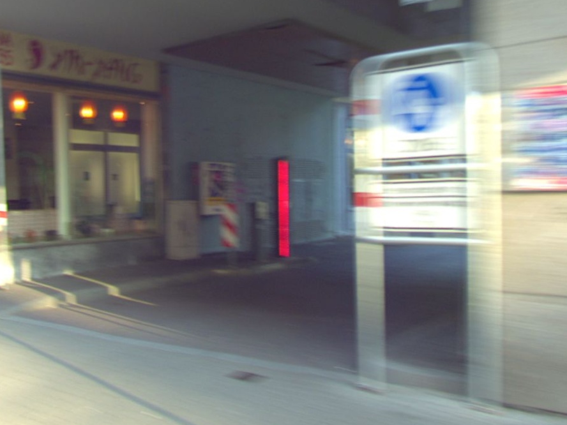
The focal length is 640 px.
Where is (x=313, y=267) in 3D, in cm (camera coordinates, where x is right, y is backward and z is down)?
(53, -1224, 99)

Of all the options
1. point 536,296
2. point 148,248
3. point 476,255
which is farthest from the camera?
point 476,255

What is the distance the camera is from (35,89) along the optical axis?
32.0 feet

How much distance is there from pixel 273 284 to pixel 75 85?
4.44 metres

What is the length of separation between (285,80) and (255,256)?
14.2 ft

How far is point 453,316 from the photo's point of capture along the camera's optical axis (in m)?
7.23

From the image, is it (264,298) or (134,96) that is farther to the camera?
(134,96)

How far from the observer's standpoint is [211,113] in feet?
42.6

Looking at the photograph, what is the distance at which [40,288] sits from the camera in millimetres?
8408

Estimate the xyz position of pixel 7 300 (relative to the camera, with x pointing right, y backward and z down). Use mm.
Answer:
(-3593, -7869, 1126)

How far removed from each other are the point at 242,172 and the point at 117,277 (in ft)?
16.5

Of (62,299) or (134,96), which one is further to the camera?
(134,96)

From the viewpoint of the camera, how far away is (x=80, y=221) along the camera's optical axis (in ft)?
34.1

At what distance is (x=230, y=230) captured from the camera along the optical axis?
11.0 meters

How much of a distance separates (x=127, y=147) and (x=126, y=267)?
8669mm

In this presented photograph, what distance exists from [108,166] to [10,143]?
104 inches

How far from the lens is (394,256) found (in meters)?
14.0

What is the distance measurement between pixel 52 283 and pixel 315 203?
879 cm

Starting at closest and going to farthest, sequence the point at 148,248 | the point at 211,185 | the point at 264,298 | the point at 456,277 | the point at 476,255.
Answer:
the point at 264,298
the point at 456,277
the point at 148,248
the point at 211,185
the point at 476,255

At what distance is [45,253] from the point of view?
9.41 meters

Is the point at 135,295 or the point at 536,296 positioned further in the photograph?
the point at 135,295

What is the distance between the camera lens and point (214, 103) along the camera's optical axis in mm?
13139

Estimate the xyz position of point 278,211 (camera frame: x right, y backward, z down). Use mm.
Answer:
(-123, -12470, -15)
